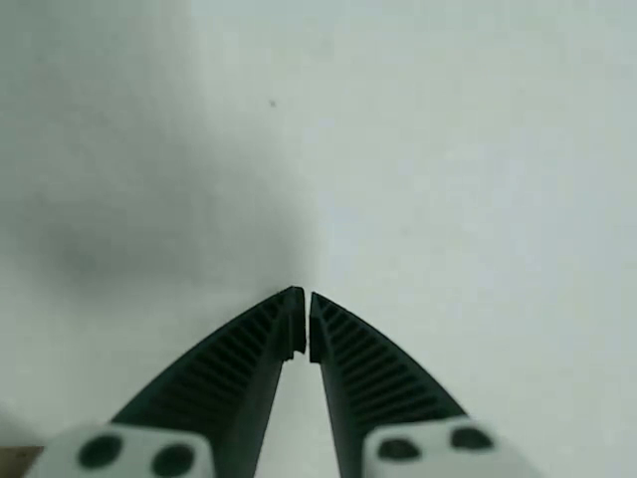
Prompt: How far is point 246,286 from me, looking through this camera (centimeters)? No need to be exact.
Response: Approx. 14 centimeters

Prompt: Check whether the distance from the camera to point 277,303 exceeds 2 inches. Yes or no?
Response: Yes

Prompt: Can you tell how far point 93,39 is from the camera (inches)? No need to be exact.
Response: Approx. 4 inches

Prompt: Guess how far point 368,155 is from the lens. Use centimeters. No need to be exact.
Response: Approx. 13 centimeters

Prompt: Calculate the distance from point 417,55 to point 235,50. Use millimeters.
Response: Approx. 47 millimeters

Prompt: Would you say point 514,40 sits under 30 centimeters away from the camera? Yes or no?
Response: Yes

